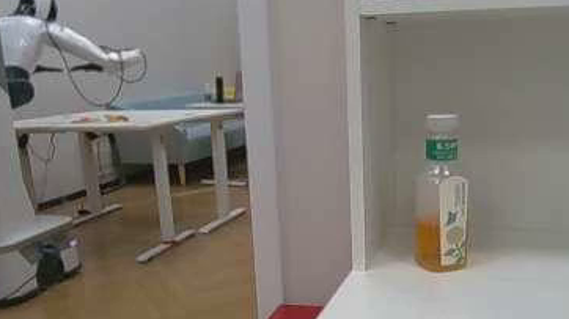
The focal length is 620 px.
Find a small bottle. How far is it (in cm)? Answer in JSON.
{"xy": [442, 190], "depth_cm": 73.0}
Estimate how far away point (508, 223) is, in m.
0.935
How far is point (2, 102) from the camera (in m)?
2.495
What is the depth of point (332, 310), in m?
0.652
